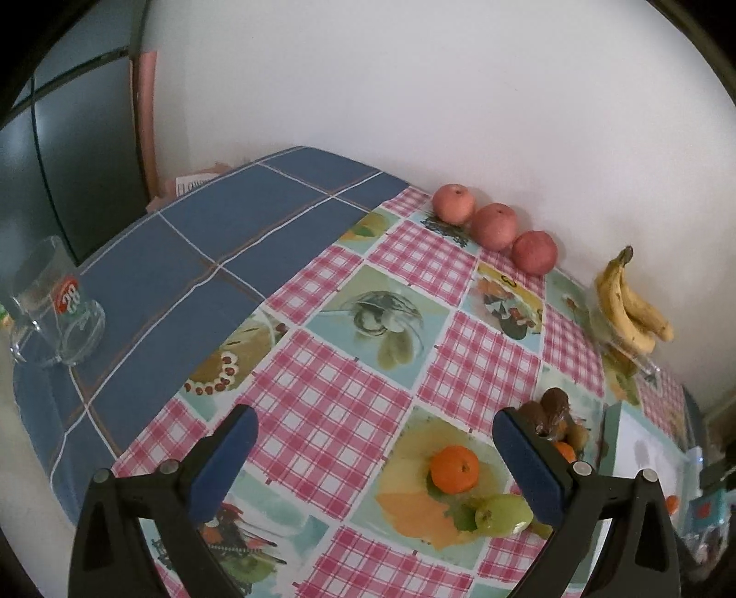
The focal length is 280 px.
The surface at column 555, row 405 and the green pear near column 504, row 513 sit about 127 millimeters from each other.
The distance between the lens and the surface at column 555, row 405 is 232 millimeters.
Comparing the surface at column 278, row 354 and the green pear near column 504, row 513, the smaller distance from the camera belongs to the green pear near column 504, row 513.
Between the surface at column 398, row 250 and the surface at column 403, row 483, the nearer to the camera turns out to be the surface at column 403, row 483.
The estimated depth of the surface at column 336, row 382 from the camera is 233 millimeters.
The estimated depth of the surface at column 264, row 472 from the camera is 176 millimeters.
